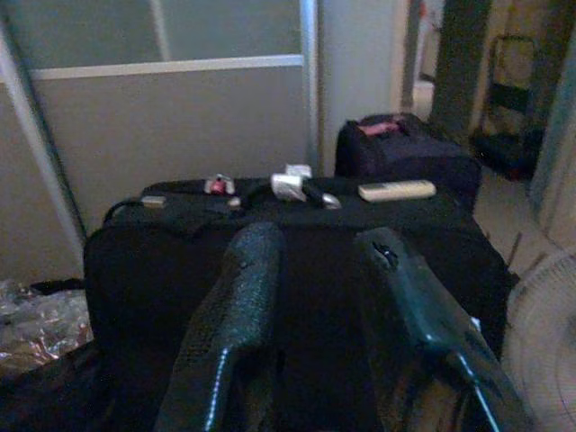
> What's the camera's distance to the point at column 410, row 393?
6.1 cm
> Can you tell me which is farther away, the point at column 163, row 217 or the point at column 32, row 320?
the point at column 32, row 320
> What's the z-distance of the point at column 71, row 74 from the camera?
76.4 cm
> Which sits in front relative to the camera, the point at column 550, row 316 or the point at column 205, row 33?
the point at column 550, row 316
